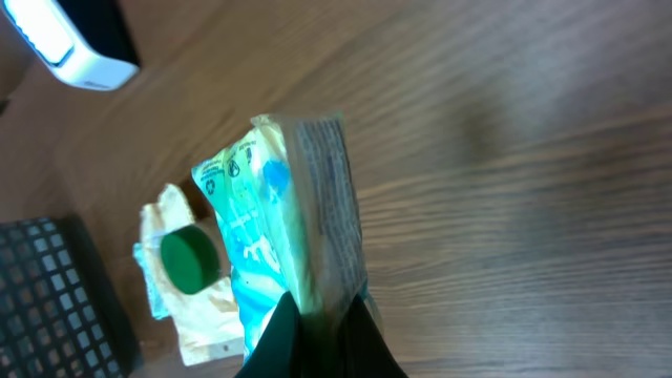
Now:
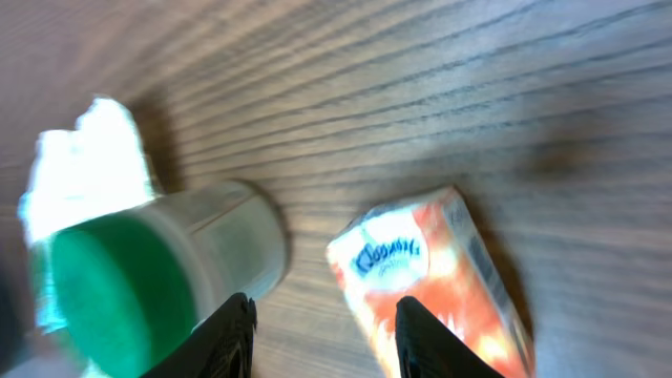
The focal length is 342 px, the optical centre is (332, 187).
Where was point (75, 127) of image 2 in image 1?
[157, 200]
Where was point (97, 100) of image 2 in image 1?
[166, 185]
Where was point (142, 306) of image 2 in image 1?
[196, 253]
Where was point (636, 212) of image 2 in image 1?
[357, 186]
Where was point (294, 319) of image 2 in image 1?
hidden
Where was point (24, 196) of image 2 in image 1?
[135, 245]
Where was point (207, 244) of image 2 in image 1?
[219, 233]
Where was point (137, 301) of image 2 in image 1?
[194, 252]
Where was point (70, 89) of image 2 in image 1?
[152, 182]
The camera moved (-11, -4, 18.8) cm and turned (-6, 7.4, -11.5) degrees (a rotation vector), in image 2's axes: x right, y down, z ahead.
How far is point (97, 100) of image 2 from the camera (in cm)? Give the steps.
Same point in image 1: (166, 185)
Lens distortion: small
Without the rotation = (166, 185) rotated by (6, -7.4, 11.5) degrees = (113, 107)
Shift in x = 113 - 97 = 16 px
Pixels from centre = 113 - 332 = -219 px
Depth = (focal length × move right - pixels from centre × move ahead) / shift = (342 × (-11) - (-219) × 18.8) / 16 = (-3762 - (-4117.2)) / 16 = 355.2 / 16 = 22.2 cm
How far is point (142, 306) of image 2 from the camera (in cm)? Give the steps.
Same point in image 1: (196, 253)
Lens distortion: small
Without the rotation = (196, 253) rotated by (6, -7.4, 11.5) degrees = (136, 185)
Shift in y = 185 - 306 = -121 px
Pixels from centre = 185 - 187 = -2 px
Depth = (focal length × move down - pixels from centre × move ahead) / shift = (342 × (-4) - (-2) × 18.8) / (-121) = (-1368 - (-37.6)) / (-121) = -1330.4 / (-121) = 11.0 cm
